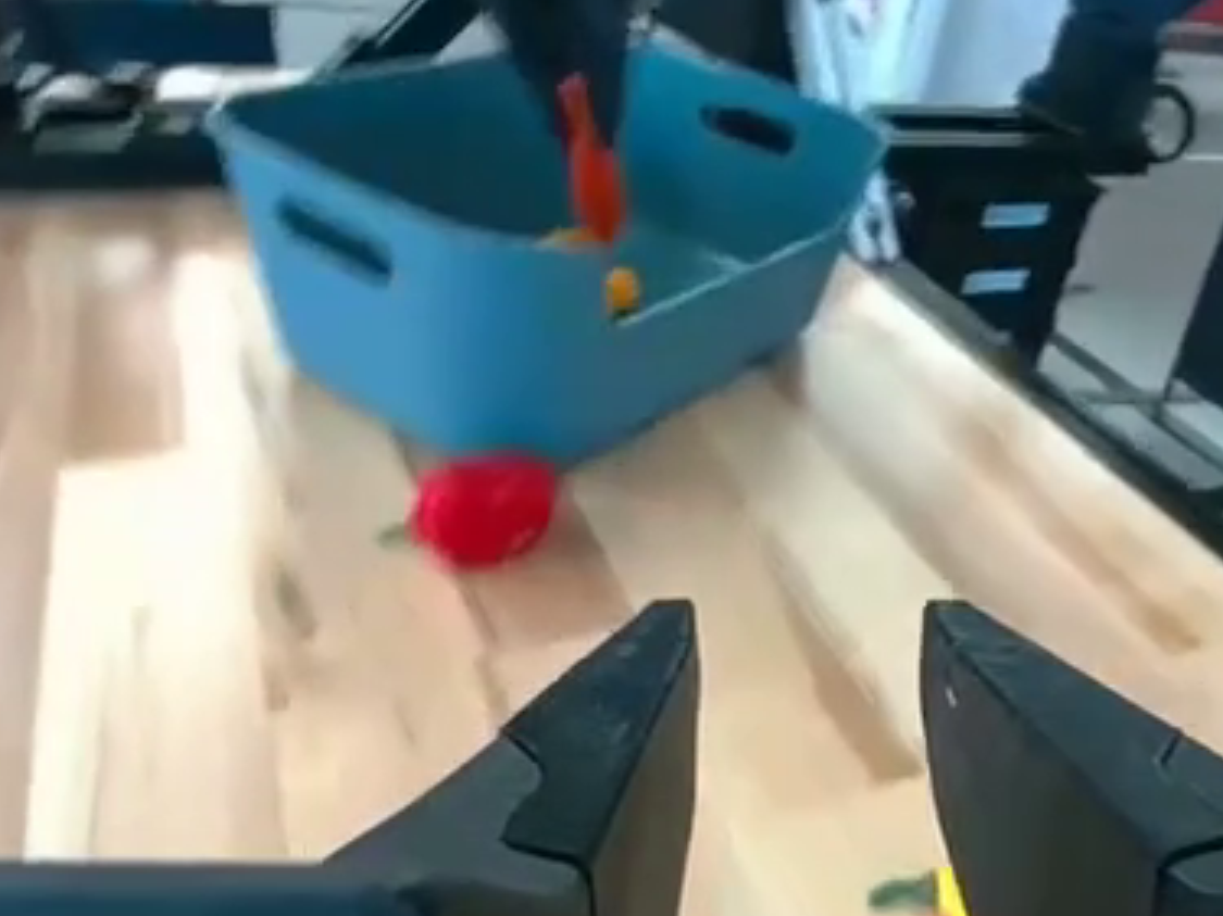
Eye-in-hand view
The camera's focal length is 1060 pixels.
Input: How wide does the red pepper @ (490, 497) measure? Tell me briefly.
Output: The breadth of the red pepper @ (490, 497) is about 3.7 centimeters.
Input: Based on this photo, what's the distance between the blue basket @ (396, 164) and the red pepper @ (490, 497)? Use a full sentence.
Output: A straight line from the blue basket @ (396, 164) to the red pepper @ (490, 497) would be 16.1 centimeters long.
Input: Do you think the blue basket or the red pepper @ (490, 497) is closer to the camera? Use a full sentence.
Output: In this photo, of the blue basket and the red pepper @ (490, 497), the one closer to the camera is the red pepper.
